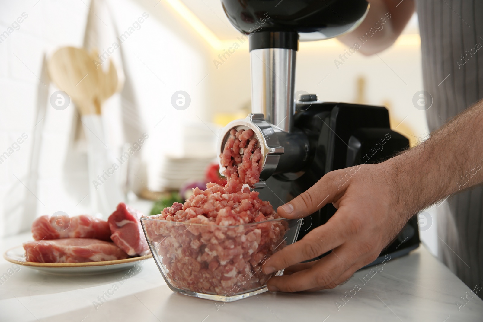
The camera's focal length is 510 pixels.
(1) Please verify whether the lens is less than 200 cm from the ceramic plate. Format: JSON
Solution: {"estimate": true}
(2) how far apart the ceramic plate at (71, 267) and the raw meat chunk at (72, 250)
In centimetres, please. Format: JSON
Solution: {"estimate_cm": 3.7}
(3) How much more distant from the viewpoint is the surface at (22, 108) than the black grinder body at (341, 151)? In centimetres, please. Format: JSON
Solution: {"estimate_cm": 36.4}
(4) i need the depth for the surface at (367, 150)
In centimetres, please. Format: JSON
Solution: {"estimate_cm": 79.7}
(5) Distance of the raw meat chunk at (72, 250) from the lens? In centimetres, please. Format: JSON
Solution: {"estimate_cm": 74.6}
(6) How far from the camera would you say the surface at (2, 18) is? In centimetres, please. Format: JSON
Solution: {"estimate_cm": 105.4}
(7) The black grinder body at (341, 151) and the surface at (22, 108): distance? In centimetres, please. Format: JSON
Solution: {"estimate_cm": 74.3}
